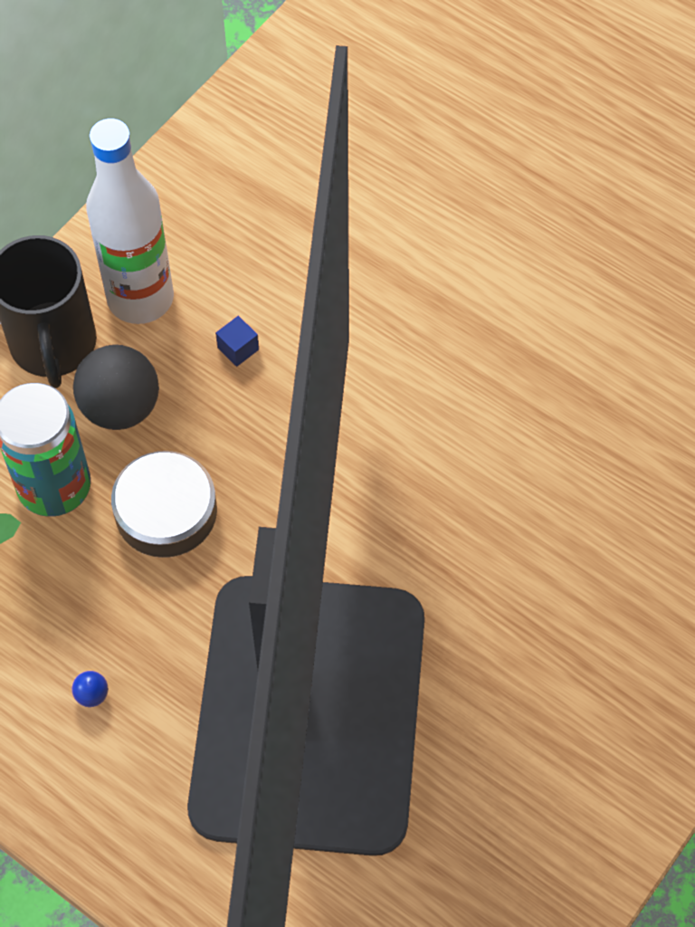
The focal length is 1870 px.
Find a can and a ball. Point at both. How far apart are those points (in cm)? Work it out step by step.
Can: at (164, 503), depth ≈ 152.1 cm
Ball: at (116, 387), depth ≈ 153.4 cm
Difference across the image ≈ 10.4 cm
Depth difference = 153.4 - 152.1 = 1.3 cm
Straight-line distance = √(difference across the image² + depth difference²) = √(10.4² + 1.3²) = 10.5 cm
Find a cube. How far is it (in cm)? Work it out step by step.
Position in the image: (237, 340)
Opposite edges: (225, 325), (249, 356)
Size in the image = √((249 - 225)² + (356 - 325)²) = 39 px
Actual size ≈ 3.5 cm
Depth = focal length × actual size / size in the image = 1870 × 3.5 / 39 = 167.8 cm
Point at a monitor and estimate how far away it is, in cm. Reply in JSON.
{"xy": [350, 635], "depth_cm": 149.5}
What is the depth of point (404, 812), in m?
1.428
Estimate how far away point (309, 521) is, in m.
1.211
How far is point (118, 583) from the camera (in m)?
1.527
